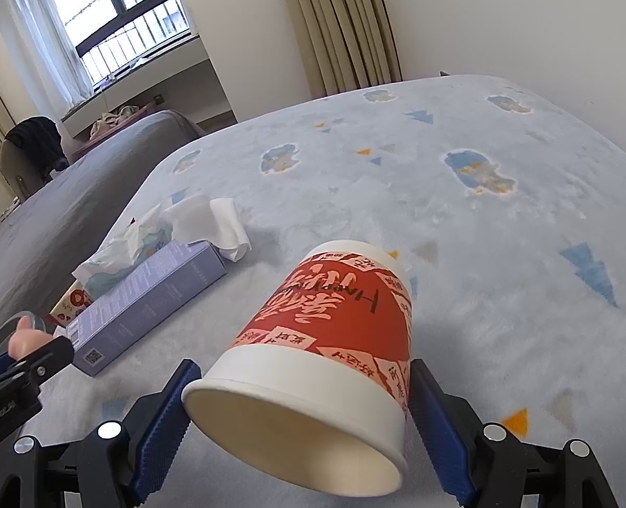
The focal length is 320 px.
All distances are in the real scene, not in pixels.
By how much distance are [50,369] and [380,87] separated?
24.35 inches

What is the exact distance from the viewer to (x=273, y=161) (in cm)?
39.3

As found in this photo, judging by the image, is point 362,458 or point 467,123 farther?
point 467,123

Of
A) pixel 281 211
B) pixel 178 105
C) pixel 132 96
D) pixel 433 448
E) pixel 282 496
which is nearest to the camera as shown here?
pixel 433 448

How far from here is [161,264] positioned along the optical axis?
0.23 meters

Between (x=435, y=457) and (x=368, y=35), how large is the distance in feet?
6.20

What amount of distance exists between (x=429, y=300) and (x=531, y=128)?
30.0cm

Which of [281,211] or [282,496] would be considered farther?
[281,211]

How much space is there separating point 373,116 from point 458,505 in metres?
0.45

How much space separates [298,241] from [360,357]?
182mm

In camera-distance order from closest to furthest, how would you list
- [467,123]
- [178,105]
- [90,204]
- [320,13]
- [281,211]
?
[281,211] < [467,123] < [90,204] < [320,13] < [178,105]

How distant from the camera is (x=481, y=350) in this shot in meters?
0.15

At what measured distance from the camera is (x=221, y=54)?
1.64 metres

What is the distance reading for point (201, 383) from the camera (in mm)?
78

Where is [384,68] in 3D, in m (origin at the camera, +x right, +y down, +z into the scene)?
(0.403, -1.054, 1.578)

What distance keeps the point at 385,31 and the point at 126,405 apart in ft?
6.26

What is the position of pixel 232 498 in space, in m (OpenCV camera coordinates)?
(-0.040, 0.121, 0.124)

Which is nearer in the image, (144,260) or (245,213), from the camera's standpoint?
(144,260)

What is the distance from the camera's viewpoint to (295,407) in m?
0.07

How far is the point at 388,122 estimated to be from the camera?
397 millimetres

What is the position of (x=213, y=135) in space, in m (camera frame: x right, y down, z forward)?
(-0.192, -0.236, 0.586)

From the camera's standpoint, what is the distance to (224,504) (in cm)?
12.2

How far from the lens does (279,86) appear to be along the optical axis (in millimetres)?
1805
